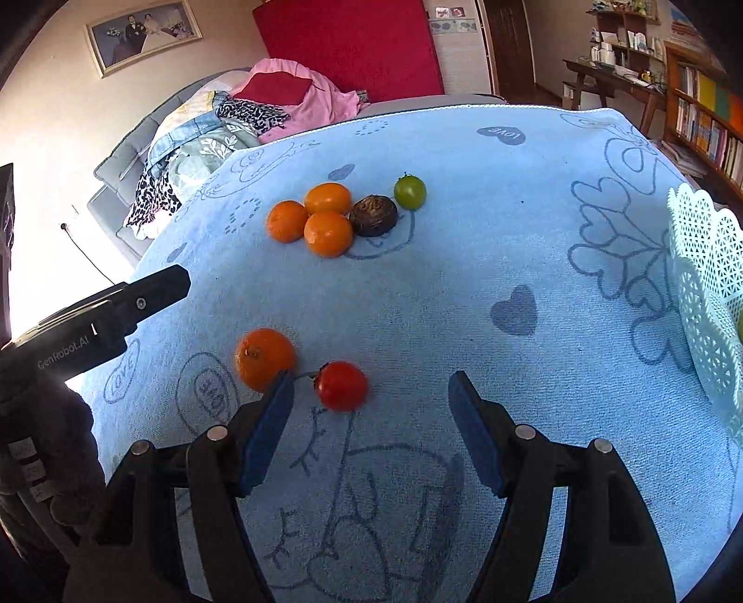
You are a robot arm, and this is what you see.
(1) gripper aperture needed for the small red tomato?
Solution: ~3 centimetres
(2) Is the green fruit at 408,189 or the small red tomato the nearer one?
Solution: the small red tomato
